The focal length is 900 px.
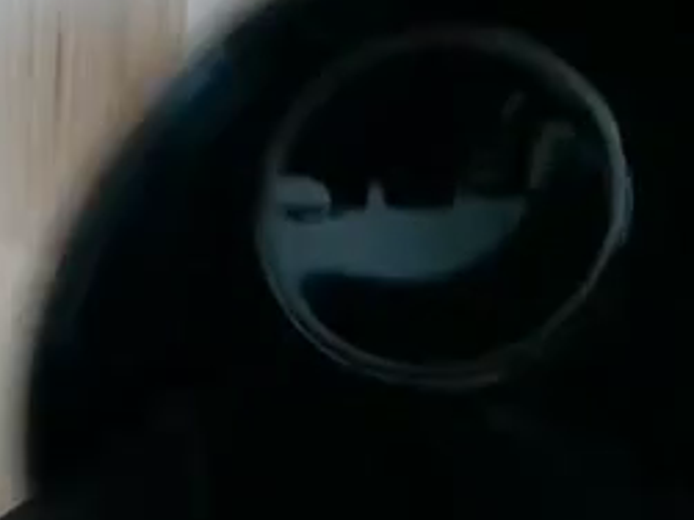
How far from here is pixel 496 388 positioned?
16.6 centimetres

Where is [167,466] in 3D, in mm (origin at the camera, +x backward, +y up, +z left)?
(-83, -19, 17)

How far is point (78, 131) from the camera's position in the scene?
0.158 meters

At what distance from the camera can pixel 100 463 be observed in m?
0.081

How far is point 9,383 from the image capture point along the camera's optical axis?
175mm

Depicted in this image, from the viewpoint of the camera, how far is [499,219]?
15.7cm

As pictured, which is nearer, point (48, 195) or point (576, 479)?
point (576, 479)

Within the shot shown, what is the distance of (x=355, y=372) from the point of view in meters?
0.162

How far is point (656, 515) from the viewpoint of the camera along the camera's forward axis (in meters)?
0.074

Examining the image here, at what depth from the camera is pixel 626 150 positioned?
5.95 inches

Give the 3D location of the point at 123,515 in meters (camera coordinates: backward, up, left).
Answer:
(-0.071, -0.021, 0.018)

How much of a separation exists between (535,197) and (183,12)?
68 millimetres

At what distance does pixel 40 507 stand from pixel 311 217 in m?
0.085

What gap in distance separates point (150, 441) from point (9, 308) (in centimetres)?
9.4

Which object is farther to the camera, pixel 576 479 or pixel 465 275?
pixel 465 275

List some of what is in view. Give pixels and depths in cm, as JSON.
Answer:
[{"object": "small black mug", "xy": [595, 322], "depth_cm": 16.2}]

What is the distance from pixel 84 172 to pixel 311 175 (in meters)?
0.045
